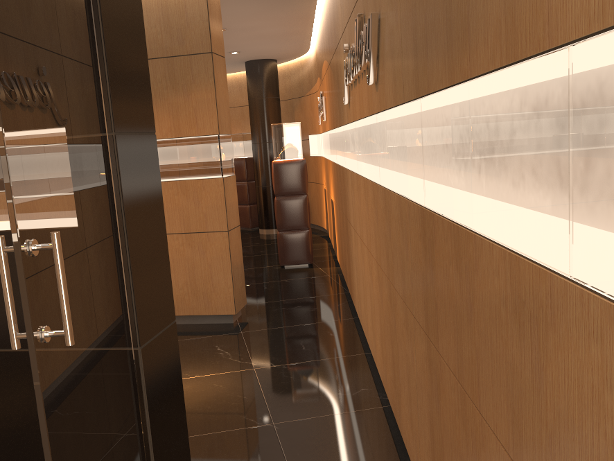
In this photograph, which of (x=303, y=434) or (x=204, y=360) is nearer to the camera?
(x=303, y=434)

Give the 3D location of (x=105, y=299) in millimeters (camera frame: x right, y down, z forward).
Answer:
(-732, 250, 2219)

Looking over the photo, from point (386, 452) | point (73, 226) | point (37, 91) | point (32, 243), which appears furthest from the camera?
point (386, 452)

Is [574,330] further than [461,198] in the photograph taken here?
No

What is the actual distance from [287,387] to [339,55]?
309cm

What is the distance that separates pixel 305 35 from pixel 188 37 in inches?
157

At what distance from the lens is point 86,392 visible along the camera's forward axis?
1963mm

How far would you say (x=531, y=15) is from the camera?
1177mm

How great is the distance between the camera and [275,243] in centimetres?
1083

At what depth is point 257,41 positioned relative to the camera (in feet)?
31.4

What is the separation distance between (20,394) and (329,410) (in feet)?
6.46

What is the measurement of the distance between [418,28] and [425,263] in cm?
86

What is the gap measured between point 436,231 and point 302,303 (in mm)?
4643

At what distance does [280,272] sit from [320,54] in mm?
3295

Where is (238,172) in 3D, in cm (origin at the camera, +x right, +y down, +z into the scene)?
(-141, -120, 1272)

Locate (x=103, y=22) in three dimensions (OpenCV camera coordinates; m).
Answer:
(-0.78, -0.79, 2.35)

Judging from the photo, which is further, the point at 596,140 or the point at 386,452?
the point at 386,452

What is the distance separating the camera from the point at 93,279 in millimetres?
2104

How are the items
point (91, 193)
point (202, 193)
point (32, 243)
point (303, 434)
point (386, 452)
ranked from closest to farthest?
point (32, 243) < point (91, 193) < point (386, 452) < point (303, 434) < point (202, 193)

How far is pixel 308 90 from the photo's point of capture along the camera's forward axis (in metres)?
11.7

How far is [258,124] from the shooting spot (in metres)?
11.7

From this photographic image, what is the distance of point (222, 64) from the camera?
5.96 meters

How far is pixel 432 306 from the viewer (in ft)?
7.48
